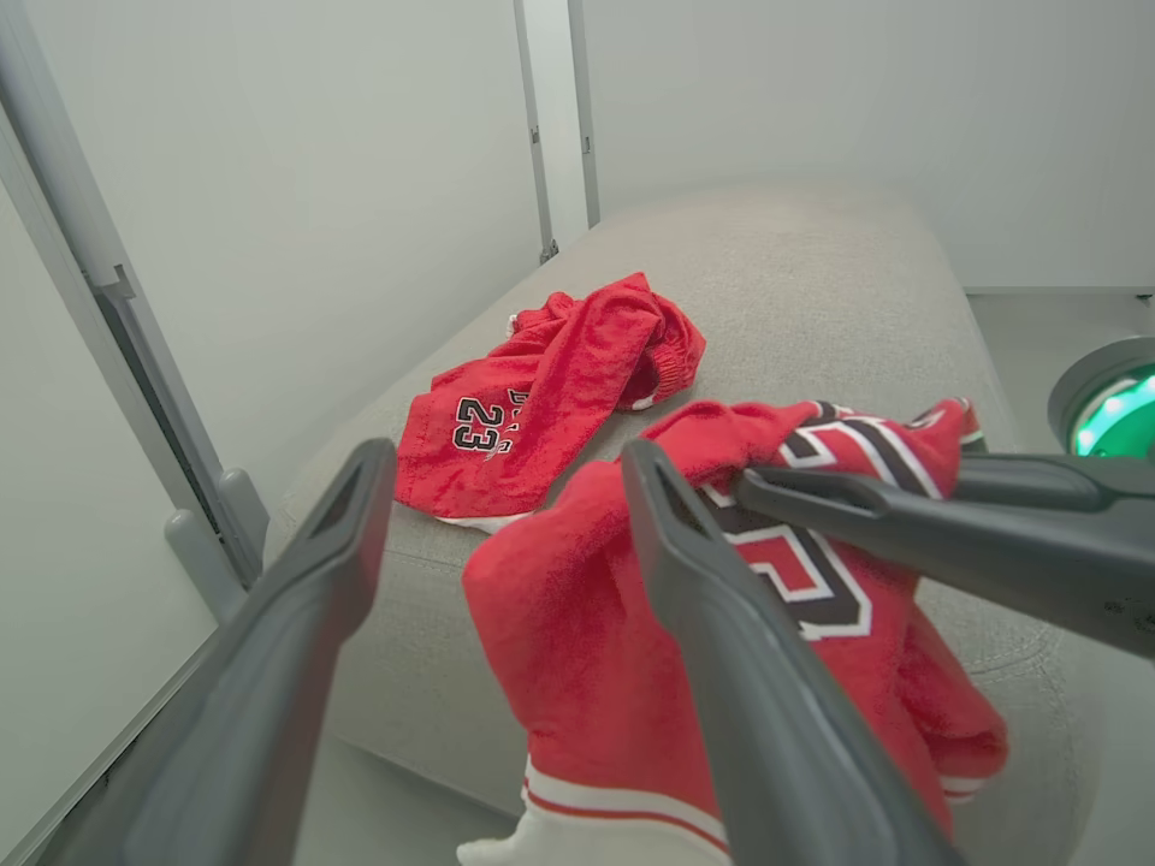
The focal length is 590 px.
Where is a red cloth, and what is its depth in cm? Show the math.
Pixel: (599, 356)
Opposite edges: (409, 504), (664, 299)
Size in the image = sqrt((664 - 409)^2 + (504 - 299)^2) = 327 px
Real size: about 22.9 cm
Depth = focal length * real size / size in the image = 590 * 22.9 / 327 = 41.3 cm
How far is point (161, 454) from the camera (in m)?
0.63
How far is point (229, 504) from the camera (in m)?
0.71
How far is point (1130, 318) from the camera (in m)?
1.02
